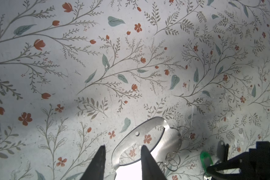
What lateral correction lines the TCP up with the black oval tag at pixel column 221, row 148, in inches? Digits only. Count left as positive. -9.1
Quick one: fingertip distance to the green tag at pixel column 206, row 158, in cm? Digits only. 23.7
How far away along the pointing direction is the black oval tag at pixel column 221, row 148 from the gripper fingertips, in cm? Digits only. 9.5
